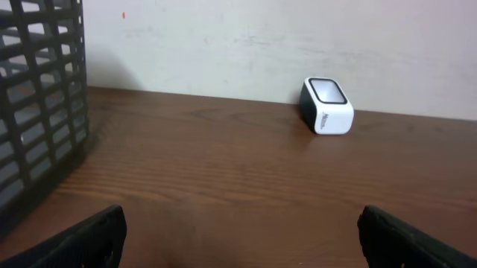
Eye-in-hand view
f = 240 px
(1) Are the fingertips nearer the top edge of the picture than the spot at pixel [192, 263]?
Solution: yep
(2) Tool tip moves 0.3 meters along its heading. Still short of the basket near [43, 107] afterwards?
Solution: nope
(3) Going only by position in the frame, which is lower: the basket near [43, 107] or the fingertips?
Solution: the fingertips
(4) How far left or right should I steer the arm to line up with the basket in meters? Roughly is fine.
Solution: left 0.21 meters
